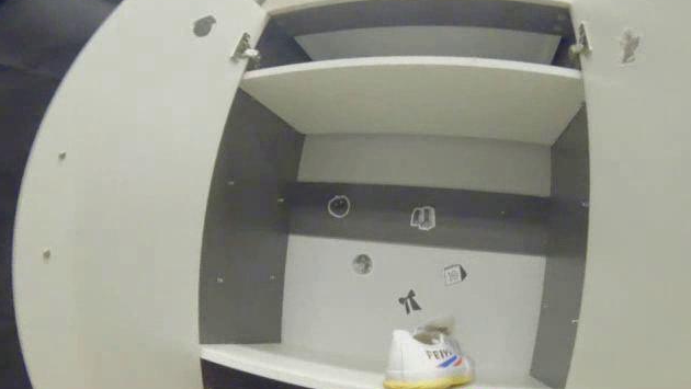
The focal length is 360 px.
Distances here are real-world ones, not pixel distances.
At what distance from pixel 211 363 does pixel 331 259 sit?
0.32 m

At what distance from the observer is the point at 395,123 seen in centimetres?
63.1

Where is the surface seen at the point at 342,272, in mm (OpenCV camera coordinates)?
(-7, 165, 647)

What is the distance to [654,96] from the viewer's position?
0.17m

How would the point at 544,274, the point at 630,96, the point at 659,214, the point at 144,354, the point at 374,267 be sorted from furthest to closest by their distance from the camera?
the point at 374,267, the point at 544,274, the point at 144,354, the point at 630,96, the point at 659,214

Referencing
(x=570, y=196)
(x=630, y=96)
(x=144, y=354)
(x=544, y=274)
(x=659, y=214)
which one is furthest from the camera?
(x=544, y=274)

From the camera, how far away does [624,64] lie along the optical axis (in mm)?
215

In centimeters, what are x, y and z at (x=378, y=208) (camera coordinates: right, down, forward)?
(6.2, 3.0, 65.4)

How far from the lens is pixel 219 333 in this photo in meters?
0.47

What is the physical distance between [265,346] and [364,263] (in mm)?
251

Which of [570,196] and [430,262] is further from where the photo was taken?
[430,262]

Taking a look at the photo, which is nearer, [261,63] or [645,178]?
[645,178]

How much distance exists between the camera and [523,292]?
516 mm

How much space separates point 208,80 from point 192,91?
38 mm

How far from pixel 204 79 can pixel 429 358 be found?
488mm

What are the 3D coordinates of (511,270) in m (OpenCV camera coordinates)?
(0.282, 0.141, 0.535)

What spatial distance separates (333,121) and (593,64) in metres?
0.46

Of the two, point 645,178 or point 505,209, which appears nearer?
point 645,178

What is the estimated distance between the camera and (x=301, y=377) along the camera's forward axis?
357 millimetres

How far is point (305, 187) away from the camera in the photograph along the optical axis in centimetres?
72.0

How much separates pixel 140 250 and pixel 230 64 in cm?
32.4

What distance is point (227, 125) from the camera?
0.51m

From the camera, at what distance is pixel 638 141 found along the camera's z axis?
0.645 ft
